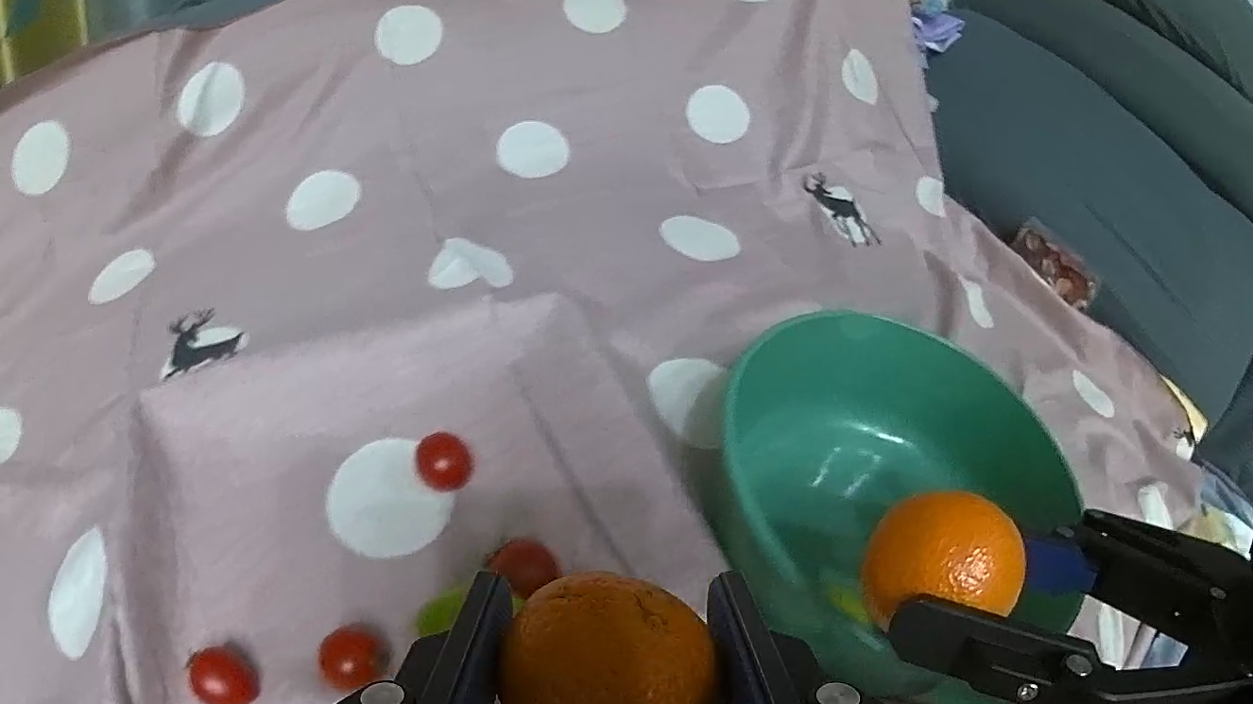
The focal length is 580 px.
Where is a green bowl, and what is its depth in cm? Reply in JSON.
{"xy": [845, 415], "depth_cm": 33.3}
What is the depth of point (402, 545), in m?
0.267
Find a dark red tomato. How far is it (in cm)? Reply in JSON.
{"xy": [446, 461], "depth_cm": 27.8}
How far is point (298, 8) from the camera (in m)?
0.382
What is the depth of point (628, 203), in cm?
48.9
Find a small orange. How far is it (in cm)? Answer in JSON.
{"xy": [609, 675], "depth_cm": 8.8}
